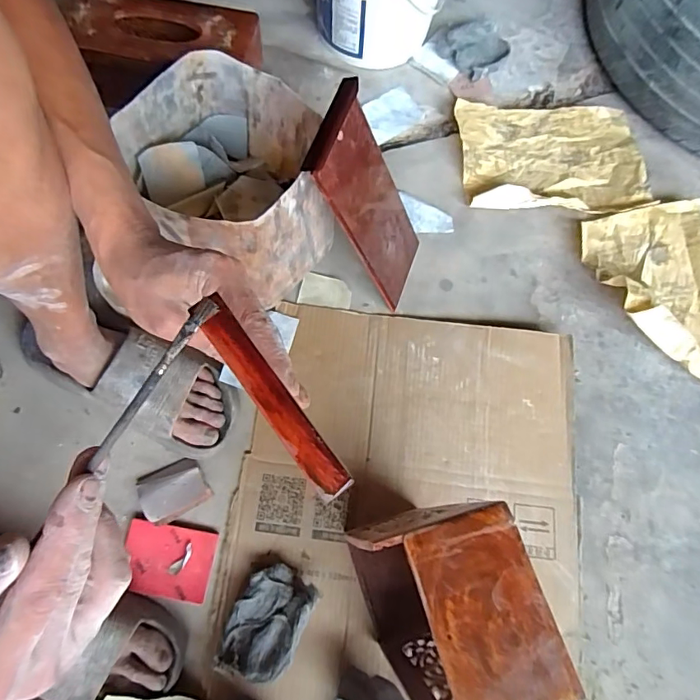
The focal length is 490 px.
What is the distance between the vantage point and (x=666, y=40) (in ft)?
2.31

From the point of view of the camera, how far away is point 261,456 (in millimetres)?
575

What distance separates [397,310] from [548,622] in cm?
41.4

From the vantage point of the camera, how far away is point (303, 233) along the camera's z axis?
0.54 m

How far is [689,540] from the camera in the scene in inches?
24.07

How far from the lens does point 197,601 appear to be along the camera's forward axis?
514mm

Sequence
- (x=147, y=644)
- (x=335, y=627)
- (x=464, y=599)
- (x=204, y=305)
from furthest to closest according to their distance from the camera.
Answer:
(x=335, y=627) → (x=147, y=644) → (x=464, y=599) → (x=204, y=305)

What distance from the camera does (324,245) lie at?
0.62m

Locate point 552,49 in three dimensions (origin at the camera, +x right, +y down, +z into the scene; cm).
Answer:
(32.3, -48.6, 83.9)

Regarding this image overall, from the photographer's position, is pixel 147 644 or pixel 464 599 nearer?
pixel 464 599

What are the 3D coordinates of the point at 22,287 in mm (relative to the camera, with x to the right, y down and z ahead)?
(-257, -49, 368)

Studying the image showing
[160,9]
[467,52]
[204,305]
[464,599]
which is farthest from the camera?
[467,52]

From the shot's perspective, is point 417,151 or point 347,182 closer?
point 347,182

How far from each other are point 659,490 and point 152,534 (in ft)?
1.97

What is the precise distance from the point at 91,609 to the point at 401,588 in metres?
0.38

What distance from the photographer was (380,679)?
489 mm

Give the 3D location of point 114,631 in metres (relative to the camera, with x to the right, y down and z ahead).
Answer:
(-0.231, 0.274, 0.456)

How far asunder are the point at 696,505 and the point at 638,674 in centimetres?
20.7

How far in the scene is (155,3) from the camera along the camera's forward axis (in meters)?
0.66

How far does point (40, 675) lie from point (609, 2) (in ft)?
3.27

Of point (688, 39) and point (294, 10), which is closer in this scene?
point (688, 39)

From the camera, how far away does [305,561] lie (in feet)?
1.78

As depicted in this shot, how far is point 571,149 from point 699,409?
0.41 meters
